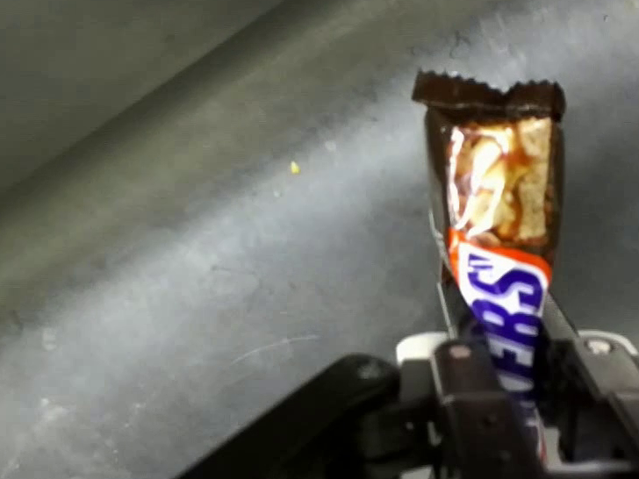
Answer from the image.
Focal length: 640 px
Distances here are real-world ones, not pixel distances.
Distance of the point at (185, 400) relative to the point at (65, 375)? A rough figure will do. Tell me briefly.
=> They're about 43 millimetres apart.
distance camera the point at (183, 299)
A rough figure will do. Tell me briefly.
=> It's about 223 millimetres away.
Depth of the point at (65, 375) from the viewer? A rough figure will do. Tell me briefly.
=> 232 millimetres or so.
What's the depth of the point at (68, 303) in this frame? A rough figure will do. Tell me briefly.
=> The camera is 227 millimetres from the point at (68, 303).
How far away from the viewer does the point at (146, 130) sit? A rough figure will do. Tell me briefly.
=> Roughly 210 millimetres from the viewpoint.
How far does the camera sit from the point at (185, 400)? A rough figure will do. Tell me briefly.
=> Around 230 millimetres.
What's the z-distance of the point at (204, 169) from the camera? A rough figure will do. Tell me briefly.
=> 213 millimetres.
